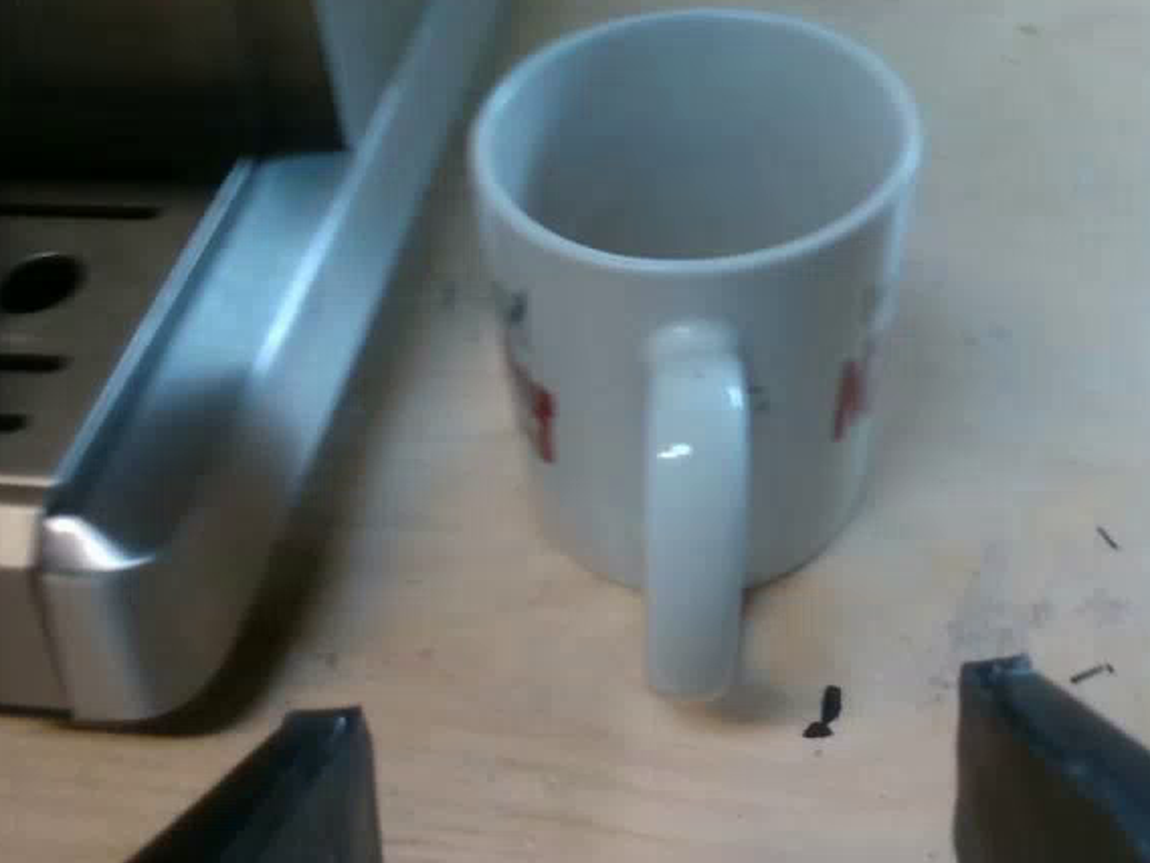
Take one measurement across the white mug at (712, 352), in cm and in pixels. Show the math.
True span ≈ 7.3 cm
Opposite edges: (501, 316), (870, 380)
Span in the image = √((870 − 501)² + (380 − 316)²) = 375 px
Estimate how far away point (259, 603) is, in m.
0.279
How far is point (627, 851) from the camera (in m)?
0.238
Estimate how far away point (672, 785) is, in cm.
24.6
